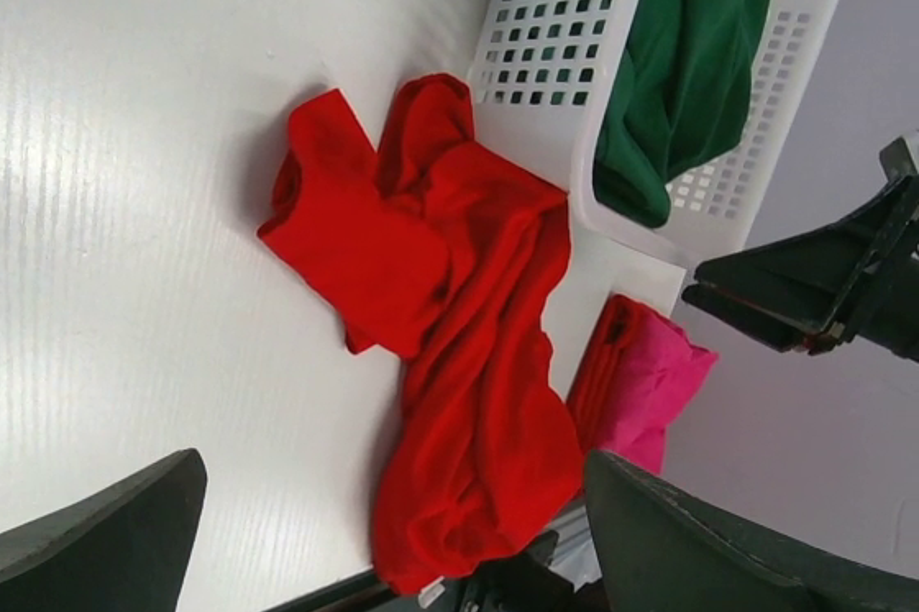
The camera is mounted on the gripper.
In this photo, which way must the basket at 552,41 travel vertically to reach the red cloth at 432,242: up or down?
down
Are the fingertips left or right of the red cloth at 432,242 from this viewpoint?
left
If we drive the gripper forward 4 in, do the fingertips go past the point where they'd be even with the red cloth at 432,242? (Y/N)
N
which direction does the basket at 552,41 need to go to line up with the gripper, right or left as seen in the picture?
left
